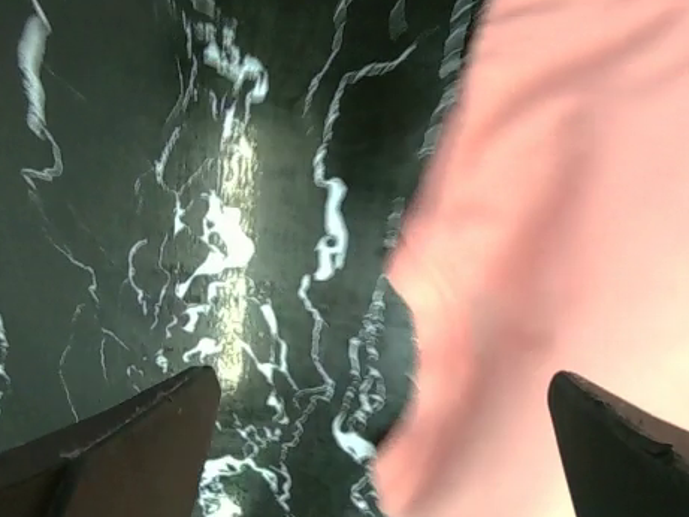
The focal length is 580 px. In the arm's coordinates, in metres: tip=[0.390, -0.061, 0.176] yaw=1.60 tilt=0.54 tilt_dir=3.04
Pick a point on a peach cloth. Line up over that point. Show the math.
Peach cloth: at (638, 217)
Where the gripper would land: (364, 246)
Gap right in the image ≈ 0.125 m
Gap up in the image ≈ 0.020 m
Image right, in the arm's axes = (cos(yaw), sin(yaw)) = (cos(1.60), sin(1.60)) = (-0.029, 1.000)
Image up, in the arm's axes = (-sin(yaw), cos(yaw)) = (-1.000, -0.029)
Move = gap right × image right + gap up × image up = 0.125 × (-0.029, 1.000) + 0.020 × (-1.000, -0.029) = (-0.024, 0.124) m
Target = tip + move = (0.390, -0.061) + (-0.024, 0.124) = (0.366, 0.063) m
Distance to move = √((-0.024)² + 0.124²) = 0.126 m
Lined up to begin with (within 0.02 m)? 0.126 ≥ 0.02, so no
